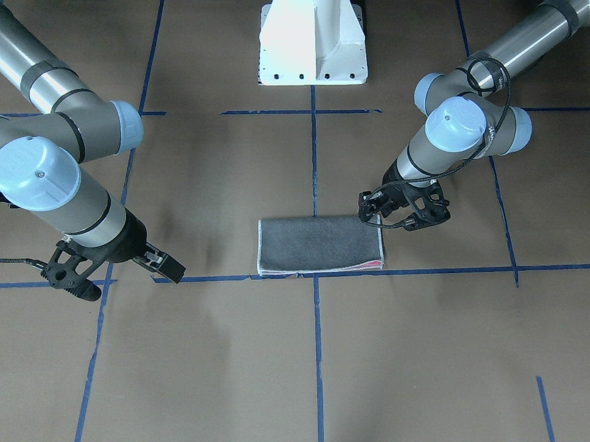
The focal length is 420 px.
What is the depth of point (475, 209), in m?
0.912
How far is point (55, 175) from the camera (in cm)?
45.8
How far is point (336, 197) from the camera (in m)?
0.904
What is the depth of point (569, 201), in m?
0.925
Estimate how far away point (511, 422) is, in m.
0.736
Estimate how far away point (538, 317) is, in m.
0.817
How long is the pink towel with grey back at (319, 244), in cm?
24.9
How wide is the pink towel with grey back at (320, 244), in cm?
11.4
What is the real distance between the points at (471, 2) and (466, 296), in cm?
84.1
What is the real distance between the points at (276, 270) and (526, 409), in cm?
51.3
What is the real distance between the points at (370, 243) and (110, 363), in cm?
52.3
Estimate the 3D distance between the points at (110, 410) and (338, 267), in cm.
46.6
